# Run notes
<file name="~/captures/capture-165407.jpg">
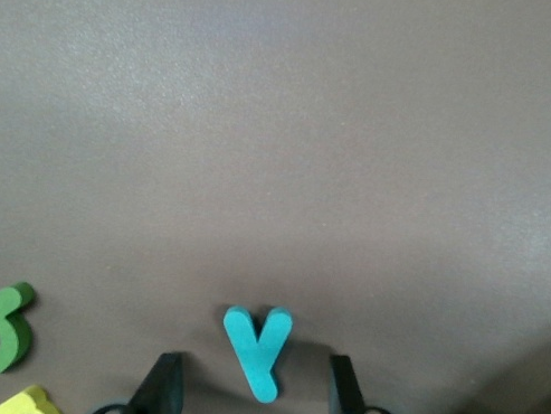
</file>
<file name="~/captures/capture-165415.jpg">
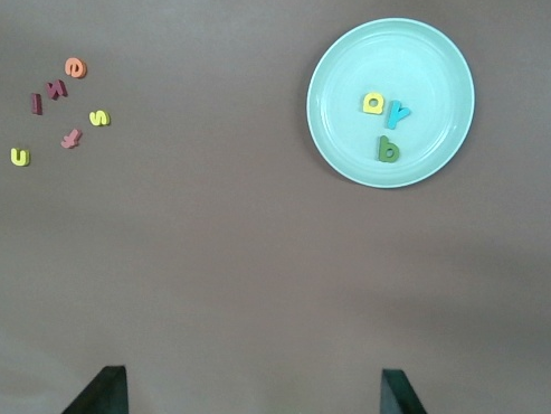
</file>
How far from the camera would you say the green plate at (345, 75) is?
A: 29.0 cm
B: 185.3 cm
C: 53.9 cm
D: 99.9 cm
C: 53.9 cm
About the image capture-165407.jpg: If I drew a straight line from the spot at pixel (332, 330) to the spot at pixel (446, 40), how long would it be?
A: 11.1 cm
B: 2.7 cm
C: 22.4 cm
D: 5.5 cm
A: 11.1 cm
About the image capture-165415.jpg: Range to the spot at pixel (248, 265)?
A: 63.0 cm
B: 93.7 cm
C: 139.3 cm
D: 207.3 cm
A: 63.0 cm
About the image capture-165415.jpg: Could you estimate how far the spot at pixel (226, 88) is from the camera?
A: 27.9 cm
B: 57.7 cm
B: 57.7 cm
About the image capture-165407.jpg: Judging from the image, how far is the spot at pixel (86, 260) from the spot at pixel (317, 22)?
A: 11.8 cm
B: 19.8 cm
A: 11.8 cm
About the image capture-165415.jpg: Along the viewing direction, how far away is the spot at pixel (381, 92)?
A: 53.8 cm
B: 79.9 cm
A: 53.8 cm
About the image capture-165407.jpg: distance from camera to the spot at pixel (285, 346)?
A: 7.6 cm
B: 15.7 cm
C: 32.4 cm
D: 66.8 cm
B: 15.7 cm
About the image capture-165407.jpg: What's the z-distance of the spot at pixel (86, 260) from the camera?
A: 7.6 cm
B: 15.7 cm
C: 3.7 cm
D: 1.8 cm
B: 15.7 cm
